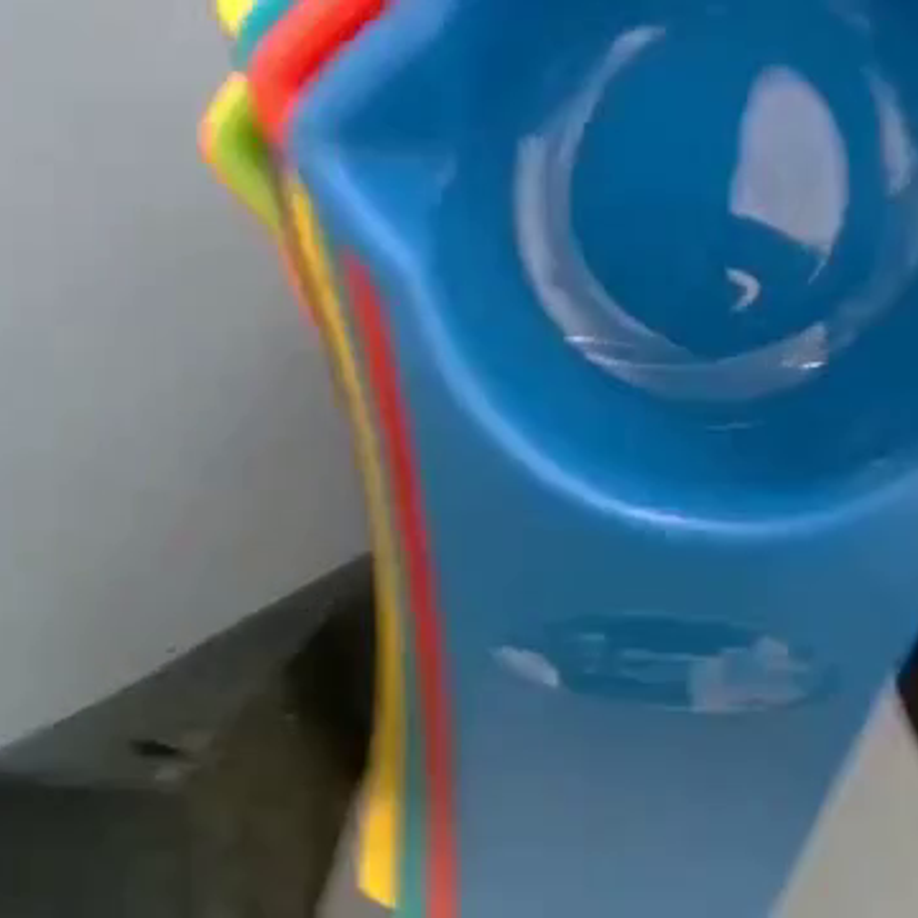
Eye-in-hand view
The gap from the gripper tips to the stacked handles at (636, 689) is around 1 inch.
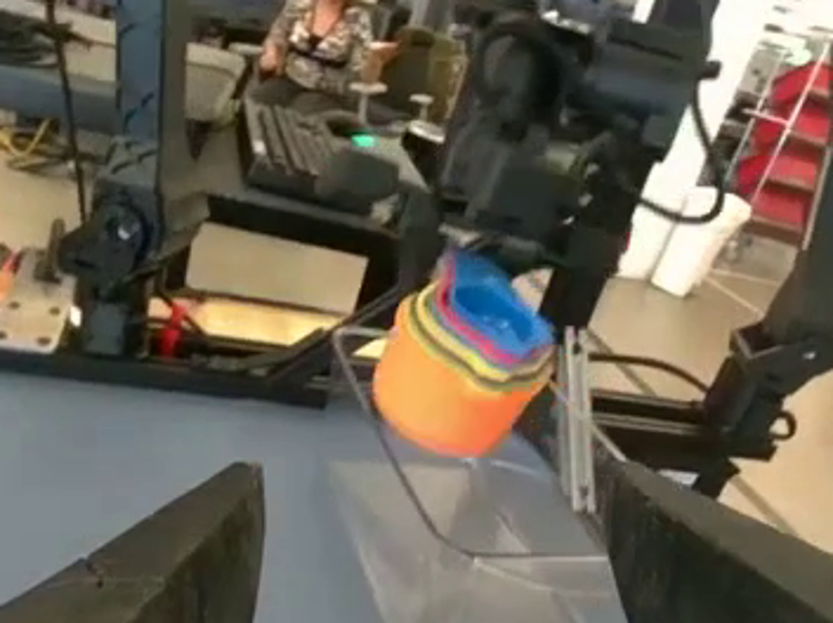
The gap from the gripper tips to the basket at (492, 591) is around 10 inches.
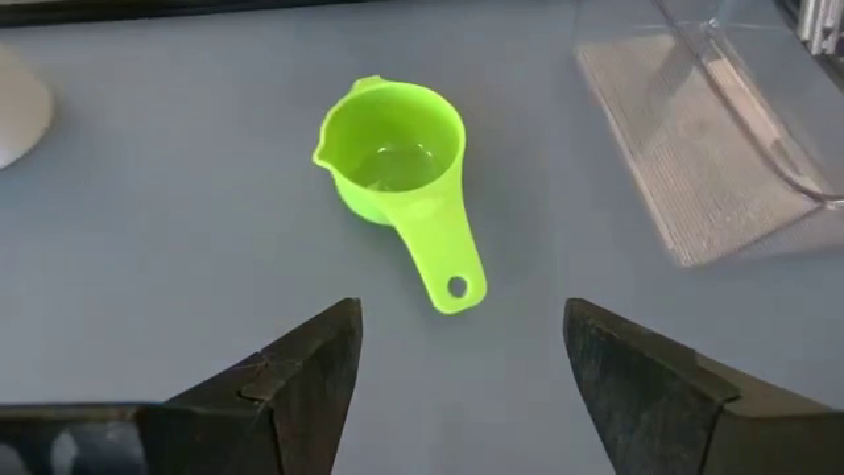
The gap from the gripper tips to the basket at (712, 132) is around 10 inches.
